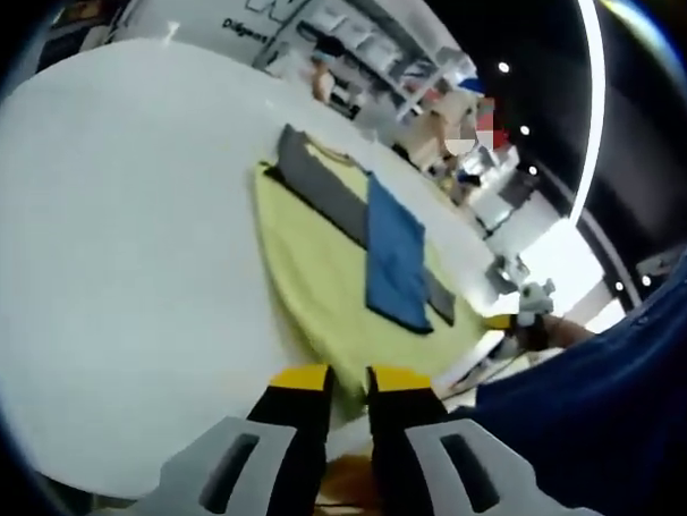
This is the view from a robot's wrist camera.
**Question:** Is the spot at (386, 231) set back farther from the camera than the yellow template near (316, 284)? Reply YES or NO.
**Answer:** YES

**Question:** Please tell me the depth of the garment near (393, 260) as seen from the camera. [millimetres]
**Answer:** 304

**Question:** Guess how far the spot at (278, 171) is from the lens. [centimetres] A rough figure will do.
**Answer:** 25

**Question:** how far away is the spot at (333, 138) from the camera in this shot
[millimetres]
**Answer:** 574

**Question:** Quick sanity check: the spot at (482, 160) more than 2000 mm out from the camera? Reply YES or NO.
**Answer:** YES

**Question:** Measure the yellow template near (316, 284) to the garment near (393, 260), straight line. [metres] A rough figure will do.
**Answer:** 0.14

